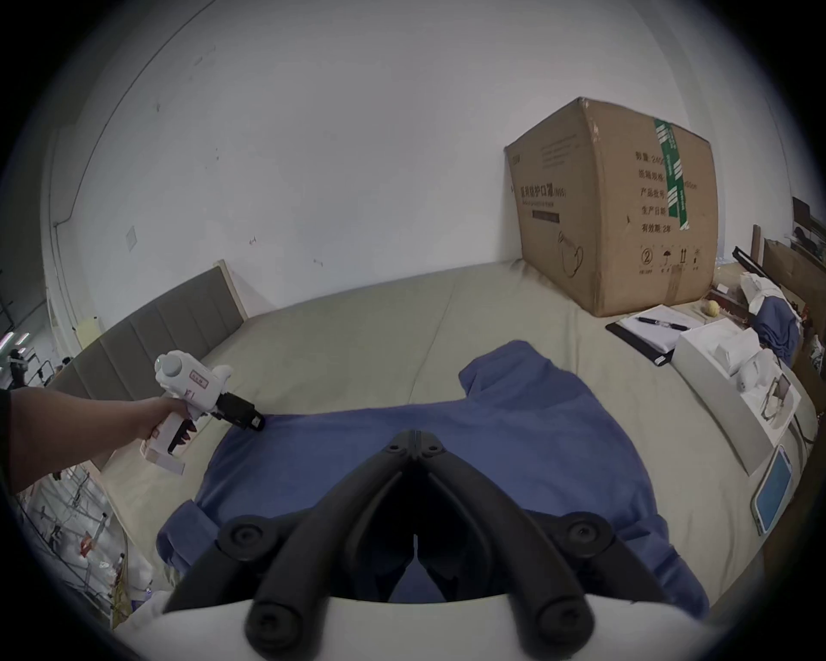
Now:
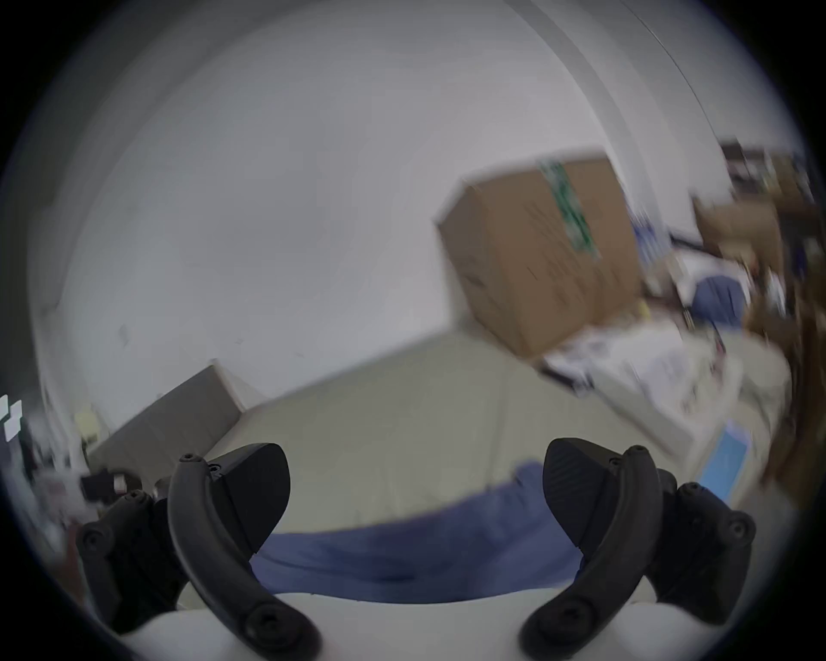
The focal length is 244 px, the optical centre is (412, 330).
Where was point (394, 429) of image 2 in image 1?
[427, 364]
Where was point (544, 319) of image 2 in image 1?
[628, 278]
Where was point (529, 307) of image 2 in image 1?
[618, 257]
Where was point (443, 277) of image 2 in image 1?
[501, 209]
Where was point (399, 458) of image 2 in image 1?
[432, 404]
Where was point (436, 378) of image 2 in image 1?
[481, 314]
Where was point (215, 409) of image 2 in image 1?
[214, 313]
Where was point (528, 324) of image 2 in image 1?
[611, 276]
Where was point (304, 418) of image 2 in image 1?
[312, 333]
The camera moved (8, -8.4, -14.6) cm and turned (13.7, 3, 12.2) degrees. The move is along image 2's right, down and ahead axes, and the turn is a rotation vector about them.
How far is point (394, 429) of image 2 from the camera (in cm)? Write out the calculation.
Same point in image 1: (427, 364)
Lens distortion: small
Without the rotation = (427, 364) rotated by (-13.7, -3, -12.2) degrees = (429, 423)
Parallax in x = 429 - 394 = 35 px
Pixels from centre = 429 - 412 = 17 px
Depth = (focal length * move right - pixels from centre * move ahead) / parallax = (244 * 8 - 17 * (-14.6)) / 35 = (1952 - (-248.2)) / 35 = 2200.2 / 35 = 62.9 cm
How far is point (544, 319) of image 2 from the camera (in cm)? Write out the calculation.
Same point in image 1: (628, 278)
Lens distortion: too large to triangulate
Depth by eye ~ 60.2 cm
